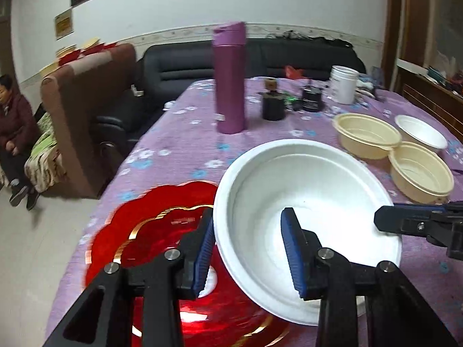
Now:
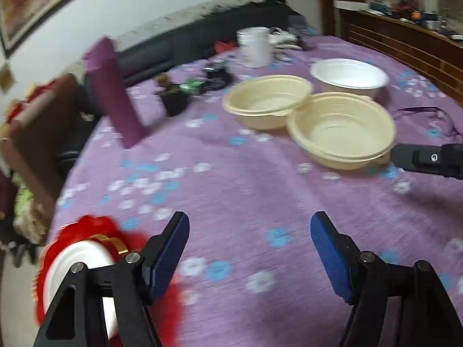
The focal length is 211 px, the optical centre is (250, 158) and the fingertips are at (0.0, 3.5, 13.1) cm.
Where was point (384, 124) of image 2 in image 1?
[446, 176]
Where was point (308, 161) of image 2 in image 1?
[395, 189]
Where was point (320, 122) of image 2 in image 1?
[400, 163]
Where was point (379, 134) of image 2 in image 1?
[441, 182]
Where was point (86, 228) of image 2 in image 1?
[192, 196]
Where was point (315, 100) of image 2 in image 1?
[402, 146]
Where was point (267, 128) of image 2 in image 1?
[364, 157]
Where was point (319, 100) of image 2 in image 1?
[404, 147]
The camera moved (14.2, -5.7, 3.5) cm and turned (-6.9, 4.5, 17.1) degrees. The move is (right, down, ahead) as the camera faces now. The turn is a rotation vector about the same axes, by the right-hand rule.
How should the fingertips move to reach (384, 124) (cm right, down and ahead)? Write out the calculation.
In image 1: (446, 176)
Lens distortion: too large to triangulate
Depth by eye ≈ 24.5 cm
Right of the camera ≈ 18.6 cm
Down from the camera ≈ -4.7 cm
Offset = (right, down, depth) - fingertips = (18.6, -4.7, 24.5) - (0.0, 3.5, 13.1) = (18.6, -8.2, 11.4) cm
Between the fingers? no
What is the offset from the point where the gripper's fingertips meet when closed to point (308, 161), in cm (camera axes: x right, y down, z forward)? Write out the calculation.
In image 1: (395, 189)
Lens distortion: too large to triangulate
Depth by eye ≈ 27.6 cm
Right of the camera ≈ 7.8 cm
Down from the camera ≈ 0.3 cm
Offset = (right, down, depth) - fingertips = (7.8, 0.3, 27.6) - (0.0, 3.5, 13.1) = (7.8, -3.2, 14.5) cm
Between the fingers? no
